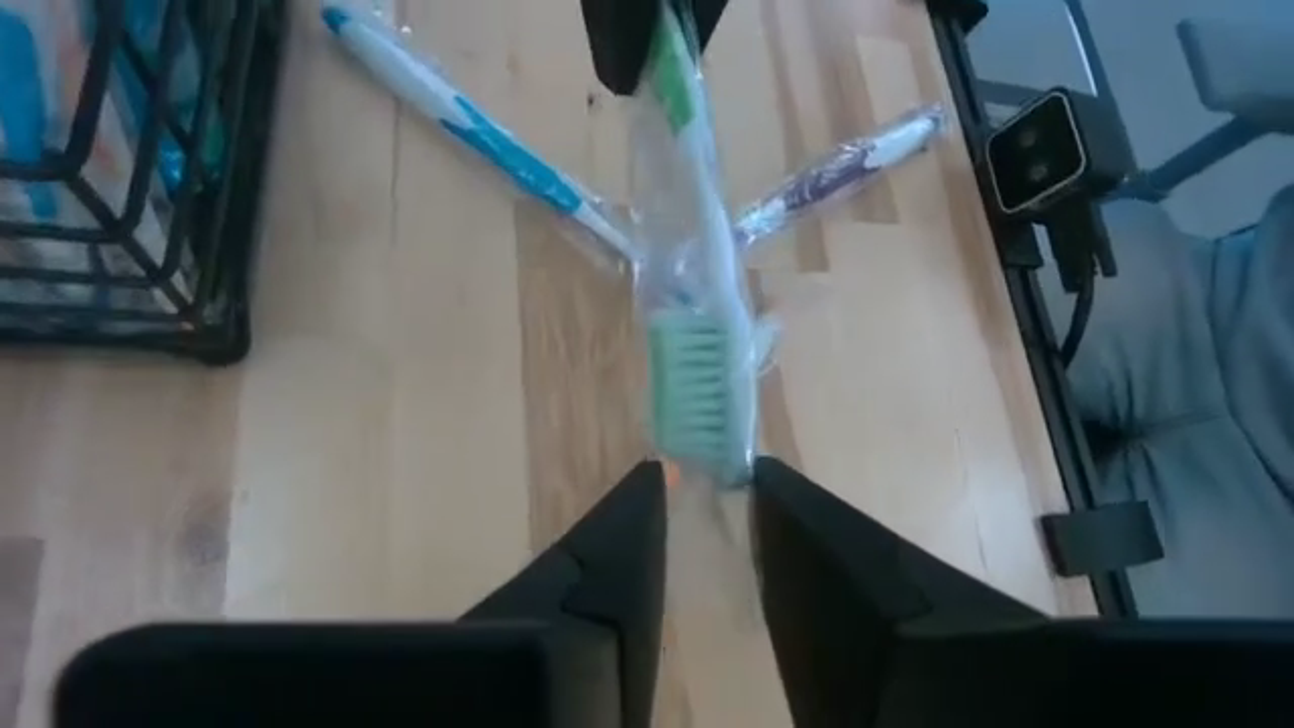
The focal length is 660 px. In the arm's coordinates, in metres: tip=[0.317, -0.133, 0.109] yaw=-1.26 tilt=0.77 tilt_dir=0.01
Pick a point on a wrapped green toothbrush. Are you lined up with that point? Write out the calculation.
Wrapped green toothbrush: at (694, 365)
Spot straight below the gripper: (711, 484)
Gap right in the image ≈ -0.006 m
Gap up in the image ≈ 0.017 m
Image right, in the arm's axes = (cos(yaw), sin(yaw)) = (cos(-1.26), sin(-1.26)) = (0.306, -0.952)
Image up, in the arm's axes = (-sin(yaw), cos(yaw)) = (0.952, 0.306)
Move = gap right × image right + gap up × image up = -0.006 × (0.306, -0.952) + 0.017 × (0.952, 0.306) = (0.014, 0.011) m
Goal = tip + move = (0.317, -0.133) + (0.014, 0.011) = (0.331, -0.122) m
Distance to move = √(0.014² + 0.011²) = 0.018 m
Lined up (within 0.02 m)? 0.018 < 0.02, so yes
